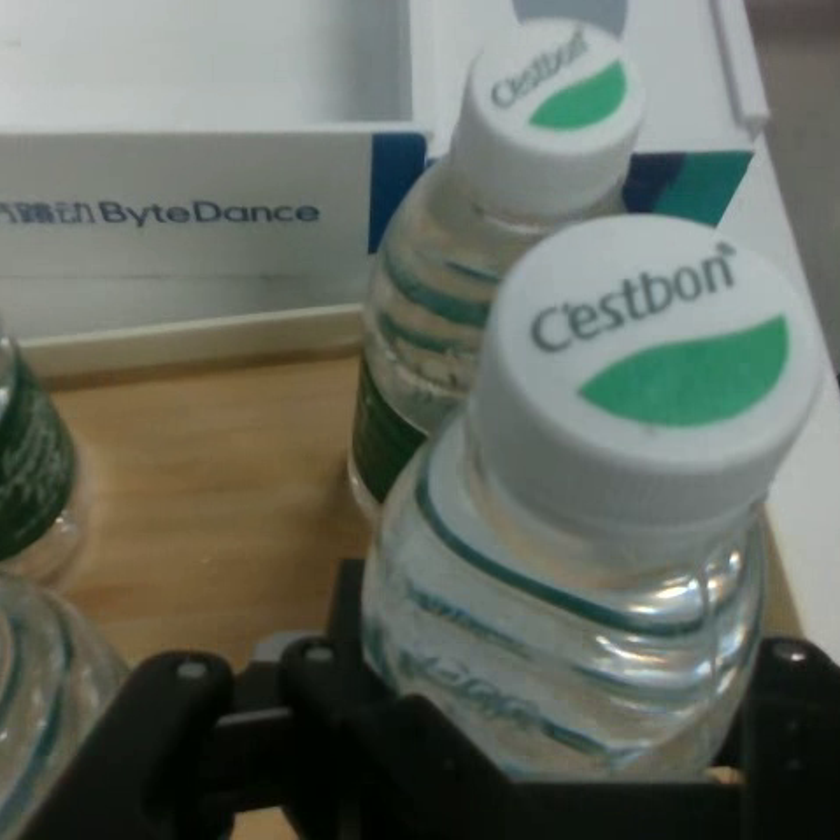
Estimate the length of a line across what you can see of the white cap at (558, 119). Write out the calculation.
True size ≈ 3.1 cm
Opposite edges: (465, 96), (635, 139)
Apparent size = √((635 − 465)² + (139 − 96)²) = 175 px
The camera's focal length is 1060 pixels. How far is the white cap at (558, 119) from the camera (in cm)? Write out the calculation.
Depth = focal length × true size ÷ apparent size = 1060 × 3.1 ÷ 175 = 18.8 cm
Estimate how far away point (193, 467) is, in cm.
36.1
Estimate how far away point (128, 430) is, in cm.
36.7
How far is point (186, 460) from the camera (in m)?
0.36
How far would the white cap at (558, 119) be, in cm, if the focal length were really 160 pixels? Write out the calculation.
Depth = focal length × true size ÷ apparent size = 160 × 3.1 ÷ 175 = 2.8 cm
